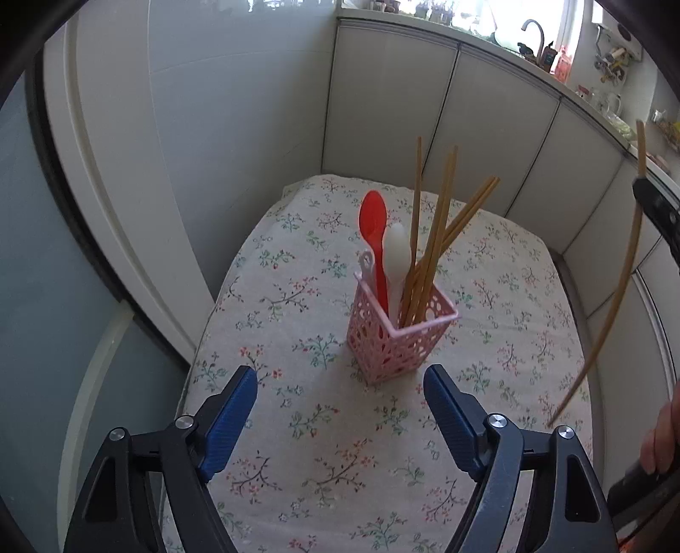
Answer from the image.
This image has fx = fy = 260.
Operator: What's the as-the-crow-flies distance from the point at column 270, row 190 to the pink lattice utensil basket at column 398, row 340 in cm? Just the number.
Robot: 56.8
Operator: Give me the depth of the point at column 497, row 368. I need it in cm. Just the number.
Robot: 30.5
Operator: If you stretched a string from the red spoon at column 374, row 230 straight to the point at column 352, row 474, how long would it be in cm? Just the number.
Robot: 23.3
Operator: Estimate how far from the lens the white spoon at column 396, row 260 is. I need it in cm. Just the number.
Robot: 22.6
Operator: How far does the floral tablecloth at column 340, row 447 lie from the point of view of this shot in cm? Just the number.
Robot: 23.5
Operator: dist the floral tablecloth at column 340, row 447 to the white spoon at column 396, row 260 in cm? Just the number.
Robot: 19.0
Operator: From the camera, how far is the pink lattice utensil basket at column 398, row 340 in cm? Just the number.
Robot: 21.3
